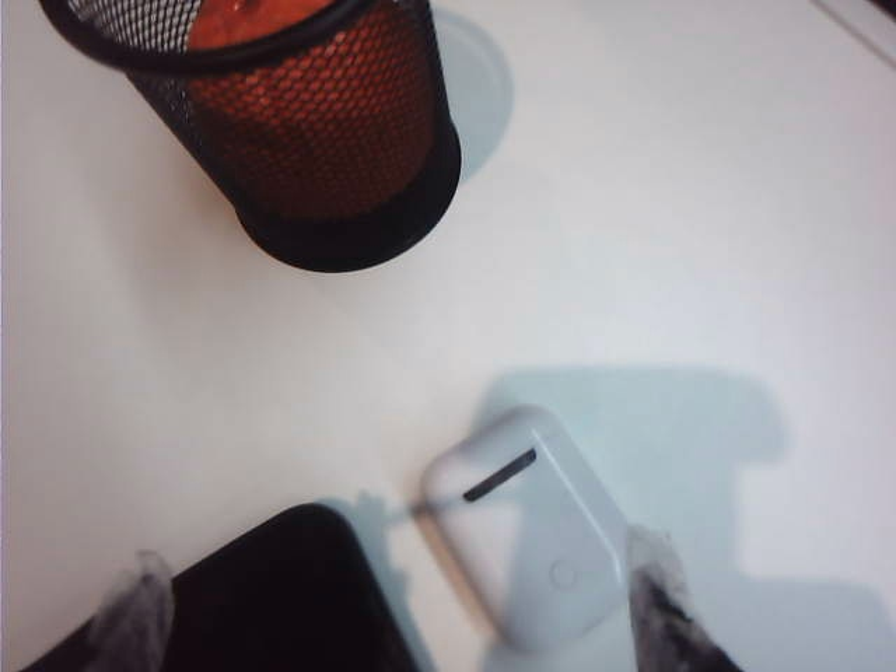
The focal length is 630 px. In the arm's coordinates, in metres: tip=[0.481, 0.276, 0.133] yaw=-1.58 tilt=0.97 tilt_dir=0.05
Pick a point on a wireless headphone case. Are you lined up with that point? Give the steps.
Wireless headphone case: pixel (529, 524)
Where the gripper would land if lowered vertically: (453, 599)
Gap right in the picture ~ 0.022 m
Gap up in the picture ~ 0.018 m
Picture right, in the arm's axes = (cos(yaw), sin(yaw)) = (cos(-1.58), sin(-1.58)) = (-0.009, -1.000)
Picture up, in the arm's axes = (-sin(yaw), cos(yaw)) = (1.000, -0.009)
Move = gap right * picture right + gap up * picture up = 0.022 * (-0.009, -1.000) + 0.018 * (1.000, -0.009) = (0.018, -0.022) m
Target = tip + move = (0.481, 0.276) + (0.018, -0.022) = (0.499, 0.254) m
Distance to move = sqrt(0.018**2 + (-0.022)**2) = 0.028 m
Lined up (within 0.02 m)? 0.028 >= 0.02, so no
